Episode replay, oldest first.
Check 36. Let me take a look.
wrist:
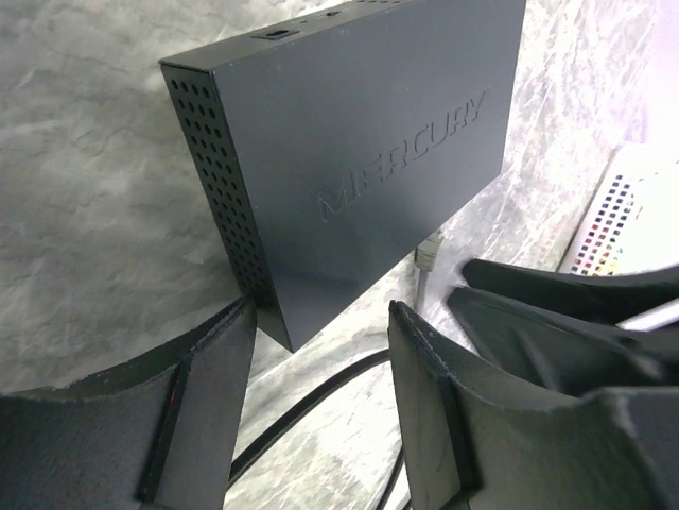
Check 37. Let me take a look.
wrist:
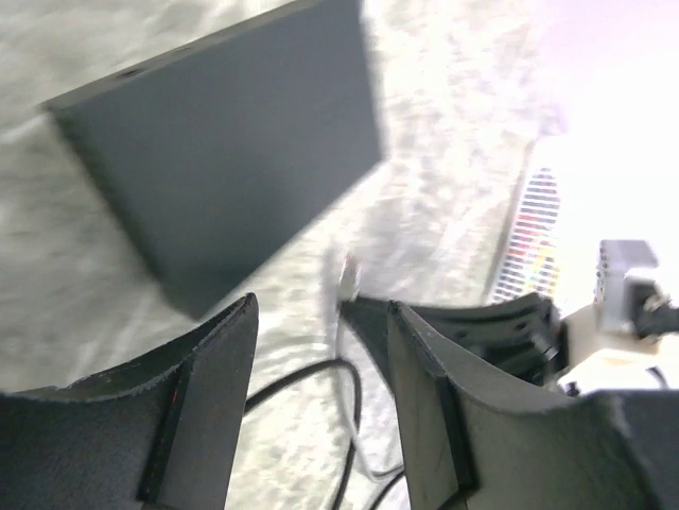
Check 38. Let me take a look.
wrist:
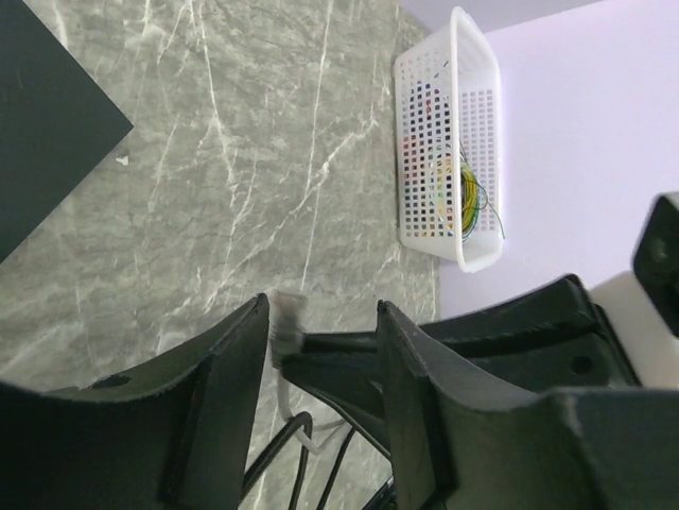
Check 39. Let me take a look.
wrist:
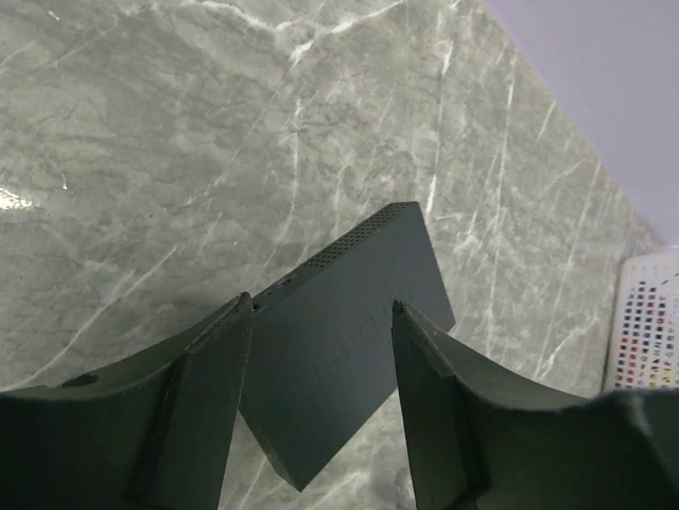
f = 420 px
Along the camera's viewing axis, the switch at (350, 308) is 0.238 meters out.
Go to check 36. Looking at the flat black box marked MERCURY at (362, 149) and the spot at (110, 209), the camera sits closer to the spot at (110, 209).
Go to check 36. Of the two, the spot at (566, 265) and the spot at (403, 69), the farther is the spot at (566, 265).
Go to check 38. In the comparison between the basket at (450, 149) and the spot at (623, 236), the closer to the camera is the basket at (450, 149).
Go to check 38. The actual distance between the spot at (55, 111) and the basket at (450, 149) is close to 0.441 meters.
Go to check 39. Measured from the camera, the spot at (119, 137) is 0.181 meters away.
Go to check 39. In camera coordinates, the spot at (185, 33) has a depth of 0.197 meters.
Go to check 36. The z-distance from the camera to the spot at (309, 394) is 0.204 meters.
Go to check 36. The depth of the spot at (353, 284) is 0.161 meters.
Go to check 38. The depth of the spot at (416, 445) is 0.073 meters.
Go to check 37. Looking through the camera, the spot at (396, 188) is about 0.343 meters away.
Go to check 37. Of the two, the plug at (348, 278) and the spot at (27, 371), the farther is the plug at (348, 278).
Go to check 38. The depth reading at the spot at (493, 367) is 0.156 meters.
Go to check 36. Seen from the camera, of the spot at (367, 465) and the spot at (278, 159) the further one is the spot at (367, 465).
